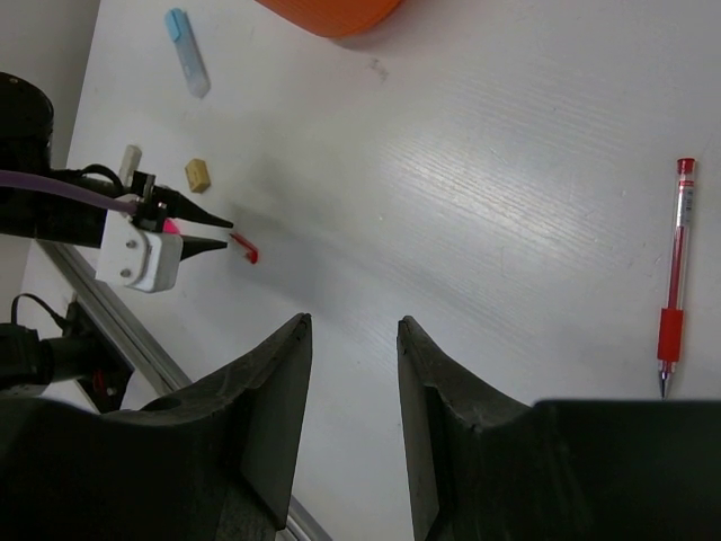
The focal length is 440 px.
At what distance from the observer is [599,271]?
0.271 m

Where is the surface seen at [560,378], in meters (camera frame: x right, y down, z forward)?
(0.123, 0.071, 0.284)

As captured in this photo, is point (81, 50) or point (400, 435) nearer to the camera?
point (400, 435)

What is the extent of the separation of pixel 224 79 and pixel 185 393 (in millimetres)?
476

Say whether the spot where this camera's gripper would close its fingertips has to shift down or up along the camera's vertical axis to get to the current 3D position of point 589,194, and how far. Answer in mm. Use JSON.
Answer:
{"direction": "up", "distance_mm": 65}

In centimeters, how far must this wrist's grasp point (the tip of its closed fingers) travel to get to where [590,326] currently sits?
19.1

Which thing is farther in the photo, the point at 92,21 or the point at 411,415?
the point at 92,21

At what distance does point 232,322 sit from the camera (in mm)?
472

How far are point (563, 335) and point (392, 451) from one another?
16.7 centimetres

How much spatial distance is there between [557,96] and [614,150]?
52 millimetres

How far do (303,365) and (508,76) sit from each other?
10.28 inches

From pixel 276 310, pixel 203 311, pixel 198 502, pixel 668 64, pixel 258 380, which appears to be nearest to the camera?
pixel 198 502

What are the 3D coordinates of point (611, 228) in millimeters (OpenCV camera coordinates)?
(147, -24, 267)

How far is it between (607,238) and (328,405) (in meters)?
0.263

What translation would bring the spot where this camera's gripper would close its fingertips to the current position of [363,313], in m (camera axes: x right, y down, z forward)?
(0.000, 0.020, 0.224)

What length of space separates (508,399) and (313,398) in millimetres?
348

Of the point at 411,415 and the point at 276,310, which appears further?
the point at 276,310

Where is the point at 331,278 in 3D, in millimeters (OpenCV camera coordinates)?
(-34, 10, 393)

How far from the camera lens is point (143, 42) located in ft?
1.892

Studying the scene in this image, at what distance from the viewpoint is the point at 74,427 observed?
39mm

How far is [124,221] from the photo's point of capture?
0.939 ft

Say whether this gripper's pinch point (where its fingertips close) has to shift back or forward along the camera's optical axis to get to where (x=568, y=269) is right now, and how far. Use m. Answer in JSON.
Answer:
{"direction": "forward", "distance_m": 0.132}

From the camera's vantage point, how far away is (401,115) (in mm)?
352

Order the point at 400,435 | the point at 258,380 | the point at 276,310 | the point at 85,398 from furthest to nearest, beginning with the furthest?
the point at 85,398, the point at 276,310, the point at 400,435, the point at 258,380

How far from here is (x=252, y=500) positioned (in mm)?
81

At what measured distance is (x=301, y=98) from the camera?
0.415 meters

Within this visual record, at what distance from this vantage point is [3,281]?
2.551 ft
